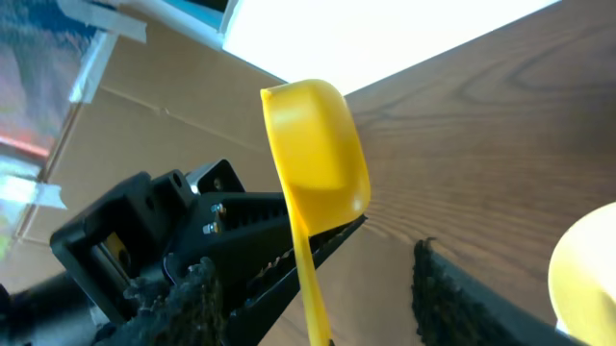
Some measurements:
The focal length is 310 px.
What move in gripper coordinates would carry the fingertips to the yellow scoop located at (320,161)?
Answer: right: 0.5 cm, up: 3.0 cm and forward: 2.6 cm
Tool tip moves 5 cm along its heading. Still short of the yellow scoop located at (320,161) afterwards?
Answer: no
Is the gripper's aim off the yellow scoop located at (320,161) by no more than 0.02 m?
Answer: no
